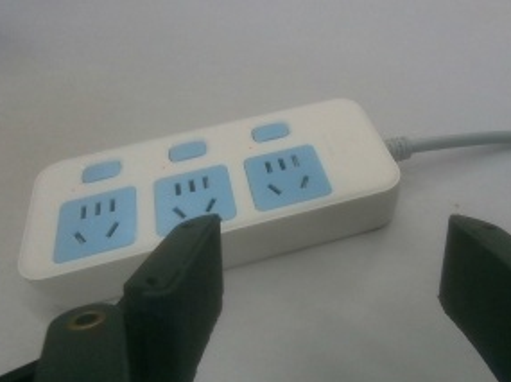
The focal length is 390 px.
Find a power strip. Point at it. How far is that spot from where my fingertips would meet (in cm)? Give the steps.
Where the fingertips would meet: pixel (329, 237), depth ≈ 11.2 cm
Power strip: pixel (289, 171), depth ≈ 17.8 cm
Forward = object depth − fingertip depth = 17.8 − 11.2 = 6.6 cm
Right of the fingertips ≈ -1.3 cm
Down from the fingertips ≈ -2.6 cm
Distance = √(forward² + right² + down²) = √(6.6² + (-1.3)² + (-2.6)²) = 7.2 cm
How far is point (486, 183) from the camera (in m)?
0.206
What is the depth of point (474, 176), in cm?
21.0
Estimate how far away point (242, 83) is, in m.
0.275
